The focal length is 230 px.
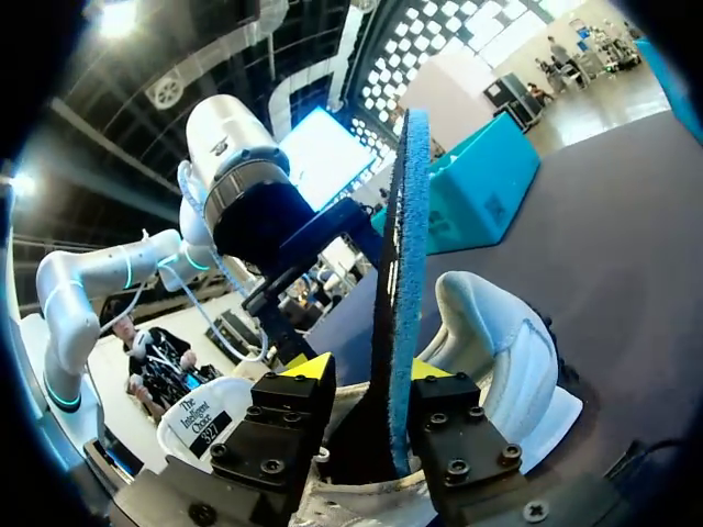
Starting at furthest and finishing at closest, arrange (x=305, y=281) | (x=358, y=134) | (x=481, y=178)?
1. (x=358, y=134)
2. (x=305, y=281)
3. (x=481, y=178)

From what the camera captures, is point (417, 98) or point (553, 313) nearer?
point (553, 313)

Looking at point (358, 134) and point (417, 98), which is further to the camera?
point (358, 134)

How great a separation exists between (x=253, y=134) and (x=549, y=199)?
417mm

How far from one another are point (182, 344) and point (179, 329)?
3912 mm

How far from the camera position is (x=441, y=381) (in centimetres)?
8.1

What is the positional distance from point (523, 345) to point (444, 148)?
6109mm

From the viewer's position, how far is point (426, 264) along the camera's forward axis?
486mm

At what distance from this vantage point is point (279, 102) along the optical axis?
422.0 cm

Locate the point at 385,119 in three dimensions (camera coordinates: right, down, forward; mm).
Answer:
(510, -4254, 5512)

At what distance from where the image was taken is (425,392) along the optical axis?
0.07m

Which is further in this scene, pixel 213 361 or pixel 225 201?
pixel 213 361

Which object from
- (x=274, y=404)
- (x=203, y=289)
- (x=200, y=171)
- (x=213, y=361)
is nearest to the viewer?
(x=274, y=404)

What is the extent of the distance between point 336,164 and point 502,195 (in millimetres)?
1447

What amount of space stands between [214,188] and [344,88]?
730.7 cm

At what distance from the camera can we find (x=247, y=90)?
136.95 inches

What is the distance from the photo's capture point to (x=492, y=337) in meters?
0.09

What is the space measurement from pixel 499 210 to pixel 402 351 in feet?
1.11

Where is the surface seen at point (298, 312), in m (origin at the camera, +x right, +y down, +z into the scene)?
(-0.823, 0.506, 2.662)

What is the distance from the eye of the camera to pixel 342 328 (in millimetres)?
580

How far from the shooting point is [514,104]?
3.28m

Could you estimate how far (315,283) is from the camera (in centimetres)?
339.1

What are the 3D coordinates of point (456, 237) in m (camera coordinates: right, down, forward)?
(0.158, -0.057, 0.386)
